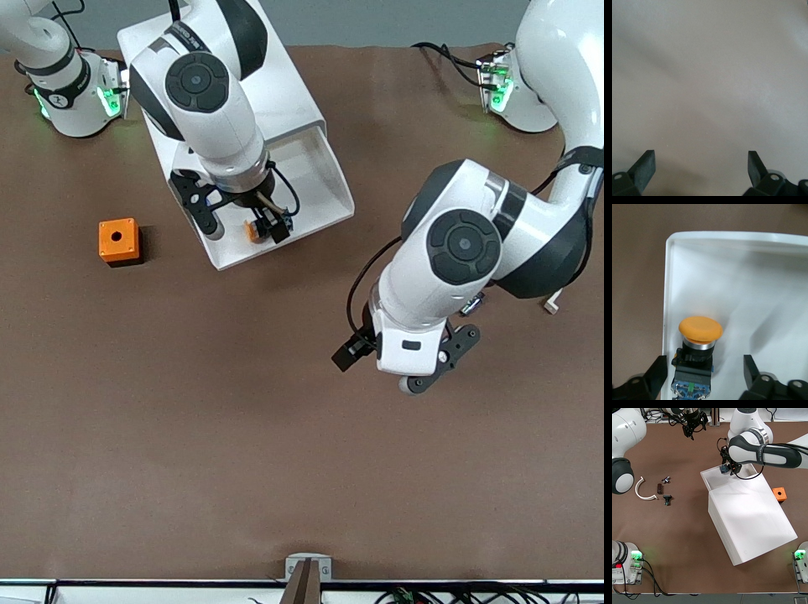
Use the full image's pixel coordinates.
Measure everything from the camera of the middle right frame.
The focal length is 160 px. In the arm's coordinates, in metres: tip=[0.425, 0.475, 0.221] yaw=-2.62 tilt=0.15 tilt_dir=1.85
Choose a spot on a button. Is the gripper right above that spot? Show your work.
Button: at (696, 355)
Where the gripper would land: (704, 360)
Offset right in the image ≈ -0.005 m
Offset up in the image ≈ 0.020 m
Image right, in the arm's axes = (cos(yaw), sin(yaw)) = (cos(-2.62), sin(-2.62)) = (-0.867, -0.498)
Image up, in the arm's axes = (-sin(yaw), cos(yaw)) = (0.498, -0.867)
Move = offset right × image right + offset up × image up = -0.005 × (-0.867, -0.498) + 0.020 × (0.498, -0.867) = (0.014, -0.015) m
Goal = tip + move = (0.425, 0.475) + (0.014, -0.015) = (0.439, 0.460) m
Distance to move = √(0.014² + (-0.015)²) = 0.021 m
Lined up (within 0.02 m)? 0.021 ≥ 0.02, so no
